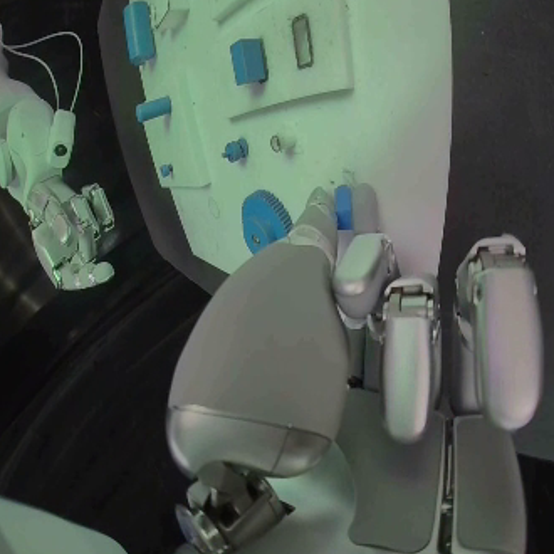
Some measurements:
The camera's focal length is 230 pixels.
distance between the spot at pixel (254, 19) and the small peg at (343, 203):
11 centimetres
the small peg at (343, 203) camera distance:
12 centimetres
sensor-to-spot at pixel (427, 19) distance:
6 centimetres
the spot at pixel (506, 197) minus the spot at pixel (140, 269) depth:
-115 centimetres
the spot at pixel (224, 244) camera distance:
30 centimetres
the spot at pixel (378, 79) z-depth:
9 centimetres
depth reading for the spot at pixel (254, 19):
11 centimetres
